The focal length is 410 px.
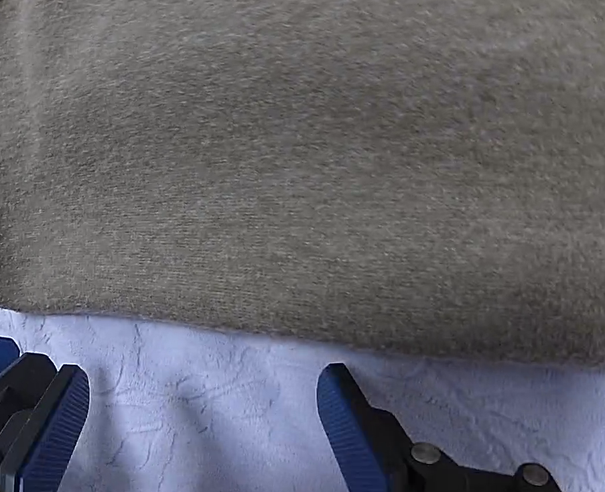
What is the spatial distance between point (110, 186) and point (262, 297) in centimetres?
7.4

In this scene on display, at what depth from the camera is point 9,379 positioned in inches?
5.36

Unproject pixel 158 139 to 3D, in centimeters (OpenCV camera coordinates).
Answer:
(-4.8, -3.7, 13.3)

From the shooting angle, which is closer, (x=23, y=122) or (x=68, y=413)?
(x=68, y=413)

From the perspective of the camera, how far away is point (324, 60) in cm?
10.8

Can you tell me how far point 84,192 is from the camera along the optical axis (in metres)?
0.149

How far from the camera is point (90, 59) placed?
0.440 ft

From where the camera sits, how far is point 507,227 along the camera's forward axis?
10.0 cm

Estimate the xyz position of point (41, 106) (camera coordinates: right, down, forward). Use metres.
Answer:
(-0.110, -0.064, 0.147)

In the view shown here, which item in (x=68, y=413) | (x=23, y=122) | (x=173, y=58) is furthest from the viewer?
(x=23, y=122)

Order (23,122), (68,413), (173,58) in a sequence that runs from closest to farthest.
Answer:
(68,413) < (173,58) < (23,122)

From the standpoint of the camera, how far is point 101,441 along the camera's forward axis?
6.68 inches

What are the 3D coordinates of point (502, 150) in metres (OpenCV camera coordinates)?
(0.054, -0.025, 0.098)

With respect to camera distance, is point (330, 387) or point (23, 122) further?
point (23, 122)

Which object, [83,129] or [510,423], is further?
[83,129]

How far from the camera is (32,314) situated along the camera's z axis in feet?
0.594

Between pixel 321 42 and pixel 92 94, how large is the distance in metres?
0.089

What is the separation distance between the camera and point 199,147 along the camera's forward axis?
129mm

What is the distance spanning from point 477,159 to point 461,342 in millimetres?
48

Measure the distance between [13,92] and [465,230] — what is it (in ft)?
0.649

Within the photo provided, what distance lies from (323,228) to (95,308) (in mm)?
101

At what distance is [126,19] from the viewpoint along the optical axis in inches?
5.04

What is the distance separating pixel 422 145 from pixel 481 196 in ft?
0.067
